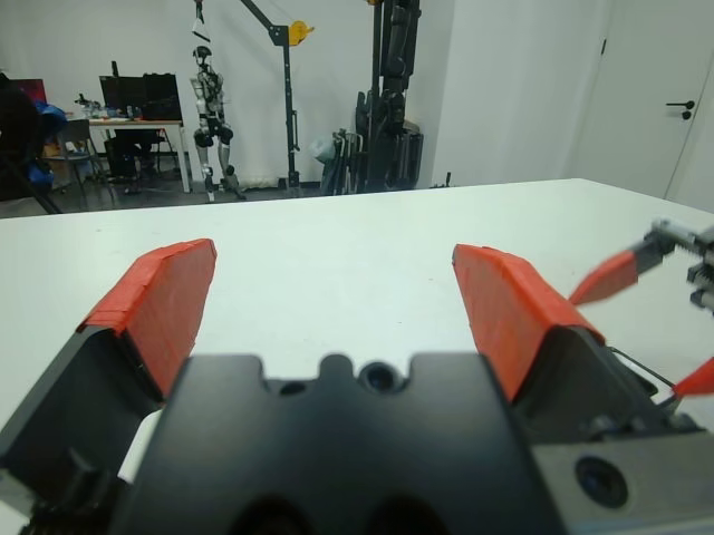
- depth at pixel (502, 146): 9 feet.
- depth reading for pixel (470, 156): 9 feet.
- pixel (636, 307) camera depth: 1 foot.
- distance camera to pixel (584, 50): 8 feet.
